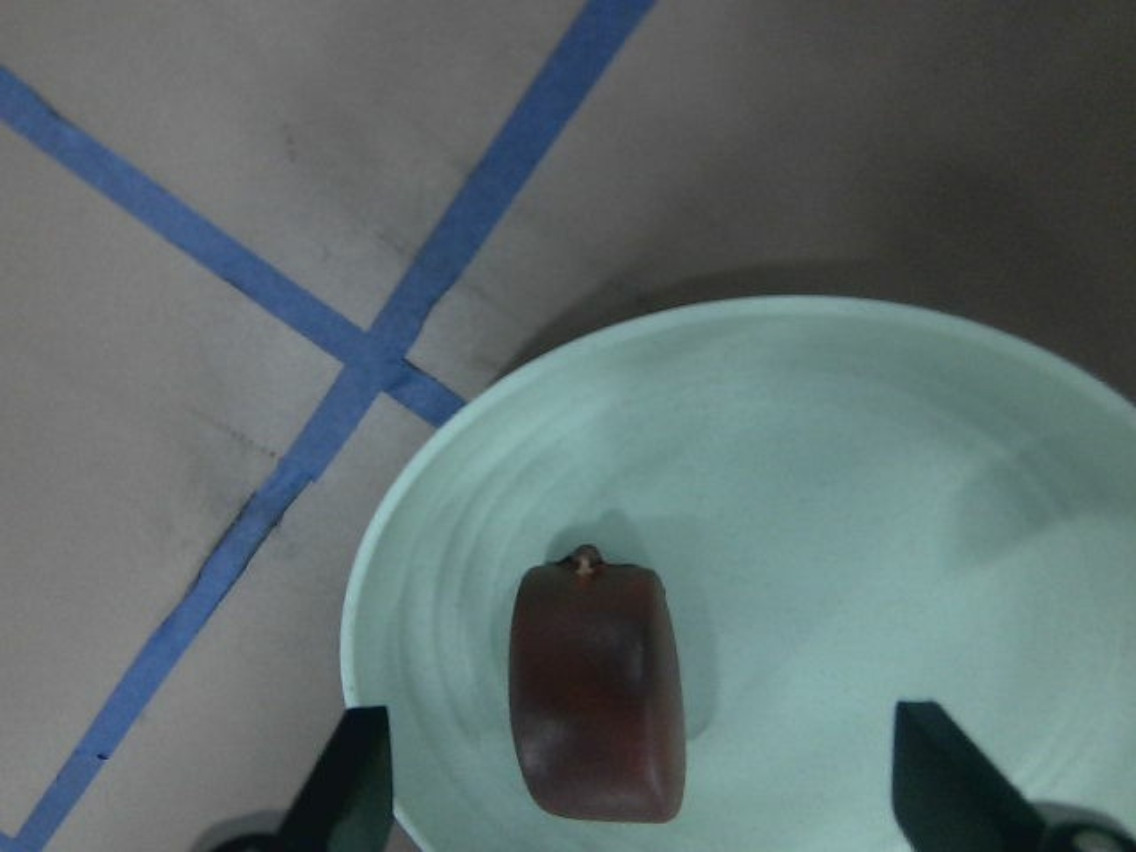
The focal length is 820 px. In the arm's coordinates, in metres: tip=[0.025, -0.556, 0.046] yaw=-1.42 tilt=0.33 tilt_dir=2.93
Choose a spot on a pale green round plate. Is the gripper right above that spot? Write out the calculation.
Pale green round plate: pixel (877, 497)
Going straight down, the gripper lands at: (639, 683)
Offset right in the image ~ 0.052 m
Offset up in the image ~ 0.028 m
Image right, in the arm's axes = (cos(yaw), sin(yaw)) = (cos(-1.42), sin(-1.42)) = (0.150, -0.989)
Image up, in the arm's axes = (-sin(yaw), cos(yaw)) = (0.989, 0.150)
Move = offset right * image right + offset up * image up = 0.052 * (0.150, -0.989) + 0.028 * (0.989, 0.150) = (0.035, -0.047) m
Target = tip + move = (0.025, -0.556) + (0.035, -0.047) = (0.060, -0.603) m
Distance to move = sqrt(0.035**2 + (-0.047)**2) = 0.059 m
Lined up (within 0.02 m)? 0.059 >= 0.02, so no
